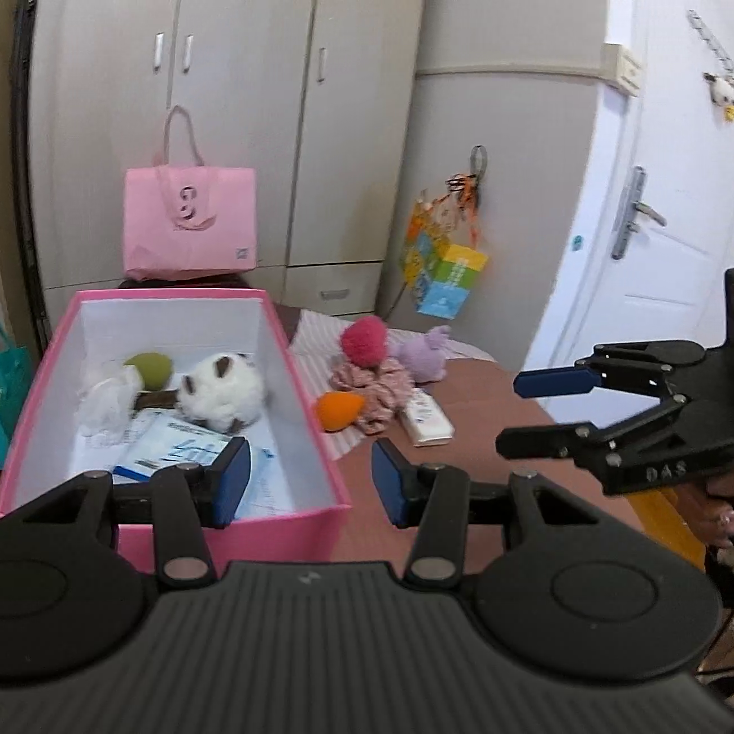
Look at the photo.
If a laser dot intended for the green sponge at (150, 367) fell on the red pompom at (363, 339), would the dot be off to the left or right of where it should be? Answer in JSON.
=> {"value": "right"}
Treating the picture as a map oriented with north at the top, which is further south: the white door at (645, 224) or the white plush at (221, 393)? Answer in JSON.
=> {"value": "the white plush"}
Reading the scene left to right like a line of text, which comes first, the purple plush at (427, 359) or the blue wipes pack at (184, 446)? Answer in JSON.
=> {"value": "the blue wipes pack"}
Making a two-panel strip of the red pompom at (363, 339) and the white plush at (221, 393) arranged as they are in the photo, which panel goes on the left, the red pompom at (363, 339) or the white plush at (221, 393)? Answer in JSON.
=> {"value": "the white plush"}
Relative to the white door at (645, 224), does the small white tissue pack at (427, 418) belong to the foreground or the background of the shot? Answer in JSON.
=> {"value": "the foreground"}
